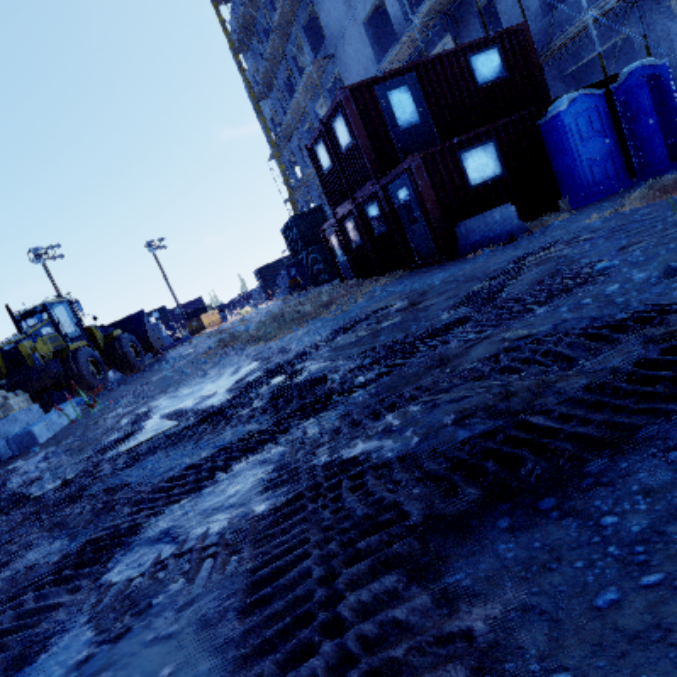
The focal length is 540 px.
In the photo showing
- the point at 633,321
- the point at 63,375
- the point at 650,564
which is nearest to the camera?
the point at 650,564

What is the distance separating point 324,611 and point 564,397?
1.70 m

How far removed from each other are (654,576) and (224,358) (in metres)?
12.0

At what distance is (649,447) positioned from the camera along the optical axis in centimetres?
214

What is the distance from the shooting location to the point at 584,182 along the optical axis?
12.6 m

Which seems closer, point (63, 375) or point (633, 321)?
point (633, 321)

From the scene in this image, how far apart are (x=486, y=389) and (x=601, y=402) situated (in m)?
0.86

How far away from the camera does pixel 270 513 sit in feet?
9.29

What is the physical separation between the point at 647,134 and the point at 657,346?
11.3 meters

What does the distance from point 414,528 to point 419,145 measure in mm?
14991

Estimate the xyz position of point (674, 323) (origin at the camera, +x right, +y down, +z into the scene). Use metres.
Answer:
(1.98, -0.08, 3.22)

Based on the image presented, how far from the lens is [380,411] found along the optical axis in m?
3.76

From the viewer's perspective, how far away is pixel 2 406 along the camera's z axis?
55.8 ft

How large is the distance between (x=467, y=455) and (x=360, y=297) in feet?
36.1

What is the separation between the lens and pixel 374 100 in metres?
15.2

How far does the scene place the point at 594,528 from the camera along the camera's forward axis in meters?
1.88

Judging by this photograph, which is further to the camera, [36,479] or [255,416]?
[36,479]

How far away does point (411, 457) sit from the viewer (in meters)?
2.80

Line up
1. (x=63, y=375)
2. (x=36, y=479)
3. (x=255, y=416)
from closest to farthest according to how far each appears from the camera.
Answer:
(x=255, y=416), (x=36, y=479), (x=63, y=375)

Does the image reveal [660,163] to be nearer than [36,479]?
No

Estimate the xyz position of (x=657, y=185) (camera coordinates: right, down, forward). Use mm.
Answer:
(4946, -2331, 8599)

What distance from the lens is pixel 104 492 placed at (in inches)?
193

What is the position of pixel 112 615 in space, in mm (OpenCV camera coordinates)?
(-1051, 1294, 2447)
